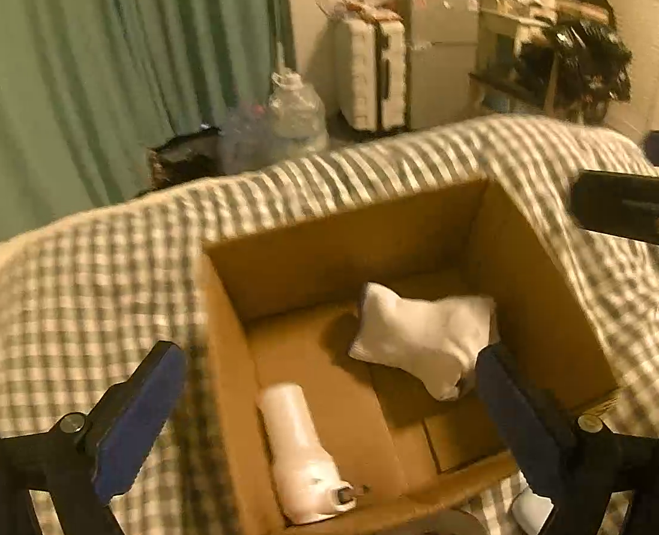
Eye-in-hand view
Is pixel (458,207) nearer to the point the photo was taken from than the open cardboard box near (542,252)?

No

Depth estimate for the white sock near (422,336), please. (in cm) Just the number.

26.0

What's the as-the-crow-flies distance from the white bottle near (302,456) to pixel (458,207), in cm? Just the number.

20.9

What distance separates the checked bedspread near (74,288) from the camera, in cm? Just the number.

25.7

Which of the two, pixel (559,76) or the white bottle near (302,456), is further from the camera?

pixel (559,76)

